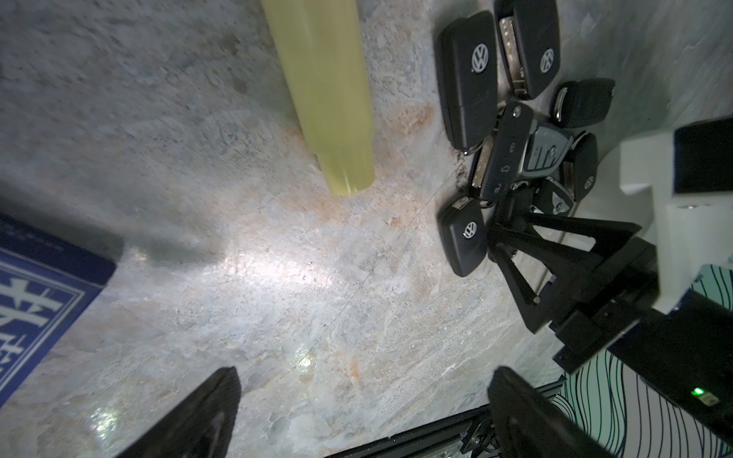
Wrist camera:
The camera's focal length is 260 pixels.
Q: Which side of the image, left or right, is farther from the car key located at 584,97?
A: left
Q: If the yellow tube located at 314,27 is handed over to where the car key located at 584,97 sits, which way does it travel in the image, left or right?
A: right
